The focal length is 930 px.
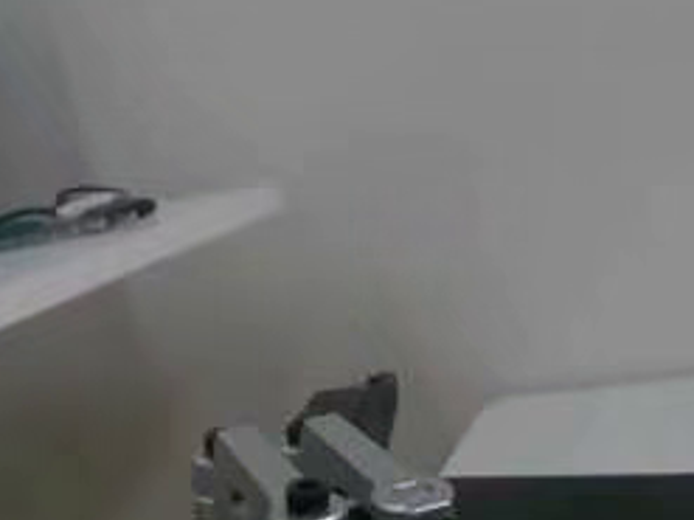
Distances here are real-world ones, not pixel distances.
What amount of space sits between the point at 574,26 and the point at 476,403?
1.057 feet

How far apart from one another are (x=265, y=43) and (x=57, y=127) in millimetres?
226

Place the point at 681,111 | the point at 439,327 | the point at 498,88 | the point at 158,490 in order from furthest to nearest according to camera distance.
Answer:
the point at 158,490 > the point at 439,327 > the point at 498,88 > the point at 681,111

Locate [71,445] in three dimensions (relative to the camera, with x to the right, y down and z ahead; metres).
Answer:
(-0.257, 0.175, 0.975)

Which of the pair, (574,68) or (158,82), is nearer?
(574,68)

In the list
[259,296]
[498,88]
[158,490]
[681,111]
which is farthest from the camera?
[158,490]

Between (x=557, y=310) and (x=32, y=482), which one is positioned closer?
(x=557, y=310)

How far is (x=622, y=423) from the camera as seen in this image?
64.4cm

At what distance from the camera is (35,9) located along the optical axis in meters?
0.87

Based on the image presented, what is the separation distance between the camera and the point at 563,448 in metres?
0.63

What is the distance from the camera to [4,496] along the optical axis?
1.03 meters

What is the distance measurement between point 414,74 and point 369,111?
0.05 meters

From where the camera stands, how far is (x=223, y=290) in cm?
86.1

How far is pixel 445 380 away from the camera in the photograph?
2.602 feet

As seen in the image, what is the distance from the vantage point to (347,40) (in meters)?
0.75

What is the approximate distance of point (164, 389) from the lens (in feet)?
3.00

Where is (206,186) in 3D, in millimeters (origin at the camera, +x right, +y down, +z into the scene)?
(-118, -65, 840)

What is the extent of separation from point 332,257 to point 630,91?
29.0 cm

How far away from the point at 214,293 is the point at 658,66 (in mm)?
438

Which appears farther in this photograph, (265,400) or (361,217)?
(265,400)

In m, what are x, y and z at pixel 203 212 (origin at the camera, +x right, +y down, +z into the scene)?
(-0.088, -0.032, 0.622)

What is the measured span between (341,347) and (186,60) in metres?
0.28

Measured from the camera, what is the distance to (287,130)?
793 mm
